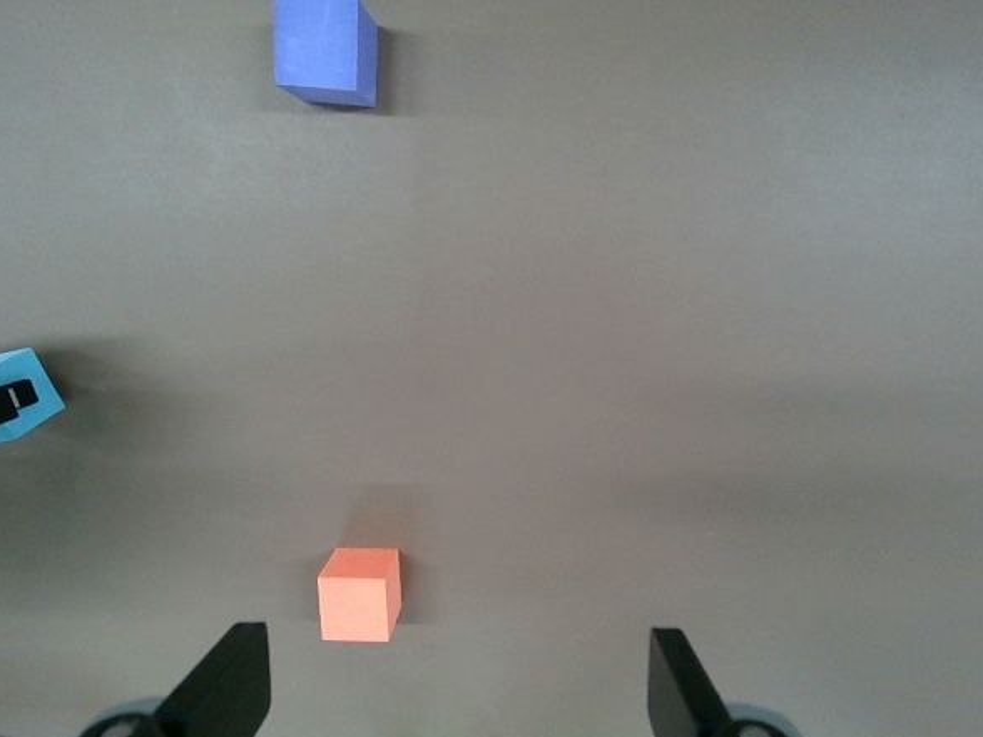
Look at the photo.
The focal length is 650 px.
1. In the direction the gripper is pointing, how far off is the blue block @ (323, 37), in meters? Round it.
0.33 m
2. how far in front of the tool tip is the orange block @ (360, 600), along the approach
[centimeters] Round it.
38 cm
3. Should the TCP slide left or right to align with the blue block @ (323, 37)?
Left
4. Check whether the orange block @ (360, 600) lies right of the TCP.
No
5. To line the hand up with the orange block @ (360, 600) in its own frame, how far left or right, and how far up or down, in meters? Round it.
Left: 0.11 m; down: 0.16 m
